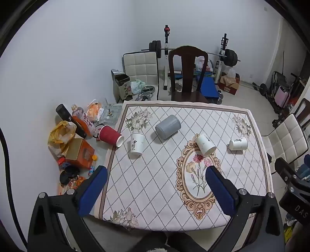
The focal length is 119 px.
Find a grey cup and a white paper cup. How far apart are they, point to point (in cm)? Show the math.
Grey cup: at (168, 126), depth ≈ 53.3 cm
White paper cup: at (137, 144), depth ≈ 50.9 cm
Difference across the image ≈ 15.8 cm
Depth difference = 53.3 - 50.9 = 2.4 cm
Distance = √(difference across the image² + depth difference²) = √(15.8² + 2.4²) = 16.0 cm
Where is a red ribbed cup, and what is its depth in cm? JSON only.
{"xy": [111, 135], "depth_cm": 53.1}
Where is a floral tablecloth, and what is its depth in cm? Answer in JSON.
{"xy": [155, 183], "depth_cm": 45.9}
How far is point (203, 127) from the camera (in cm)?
60.3
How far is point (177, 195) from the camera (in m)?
0.423
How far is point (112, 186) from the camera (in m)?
0.457
